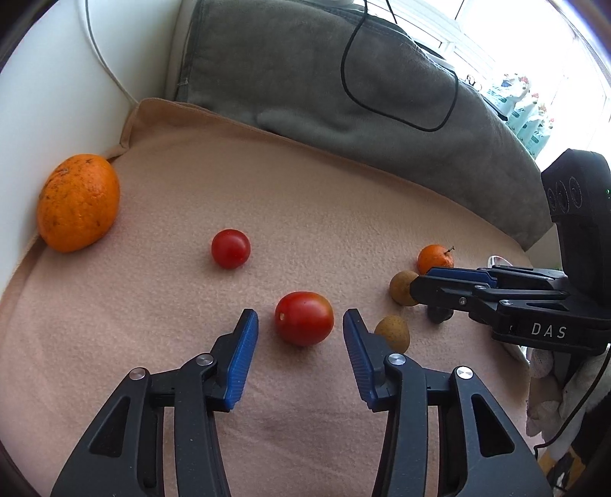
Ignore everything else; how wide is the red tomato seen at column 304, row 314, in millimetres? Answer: 31
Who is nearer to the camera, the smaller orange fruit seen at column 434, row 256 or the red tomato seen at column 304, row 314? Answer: red tomato
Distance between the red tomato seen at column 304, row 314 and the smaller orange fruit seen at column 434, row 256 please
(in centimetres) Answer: 14.2
